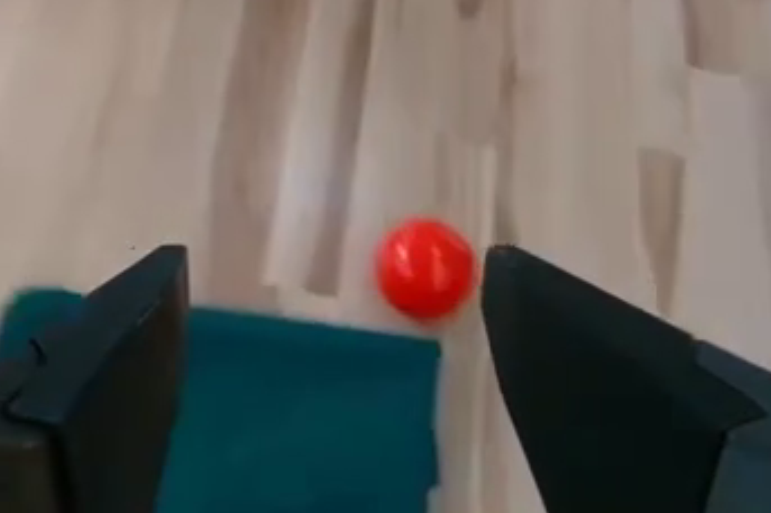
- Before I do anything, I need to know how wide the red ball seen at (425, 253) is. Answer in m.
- About 0.054 metres across.
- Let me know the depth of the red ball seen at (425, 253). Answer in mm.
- Estimated at 405 millimetres.
